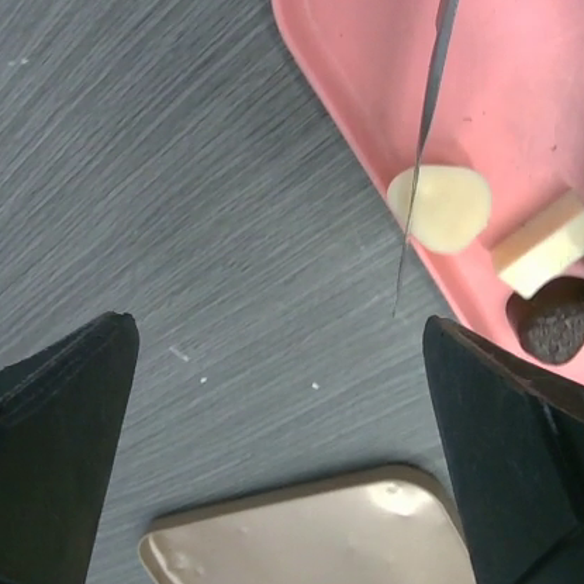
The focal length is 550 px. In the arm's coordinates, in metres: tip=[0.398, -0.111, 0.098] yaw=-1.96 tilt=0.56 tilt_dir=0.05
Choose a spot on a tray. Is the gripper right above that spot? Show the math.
Tray: at (560, 9)
Spot straight below the gripper: (332, 233)
Error right in the image ≈ 0.070 m
Error up in the image ≈ 0.082 m
Image right, in the arm's axes = (cos(yaw), sin(yaw)) = (cos(-1.96), sin(-1.96)) = (-0.379, -0.925)
Image up, in the arm's axes = (-sin(yaw), cos(yaw)) = (0.925, -0.379)
Move = error right × image right + error up × image up = 0.070 × (-0.379, -0.925) + 0.082 × (0.925, -0.379) = (0.049, -0.096) m
Goal = tip + move = (0.398, -0.111) + (0.049, -0.096) = (0.447, -0.207) m
Length of the move = √(0.049² + (-0.096)²) = 0.108 m
Lined up (within 0.02 m)? 0.108 ≥ 0.02, so no
